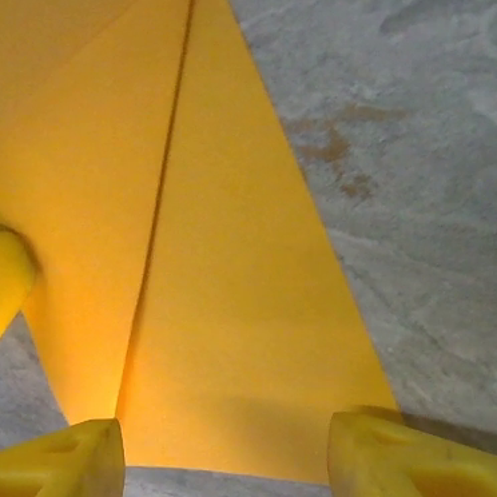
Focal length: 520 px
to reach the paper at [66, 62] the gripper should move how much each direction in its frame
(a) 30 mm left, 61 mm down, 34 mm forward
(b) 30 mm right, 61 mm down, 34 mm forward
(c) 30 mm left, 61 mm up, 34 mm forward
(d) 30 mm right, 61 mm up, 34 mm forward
(c) 30 mm left, 61 mm up, 34 mm forward

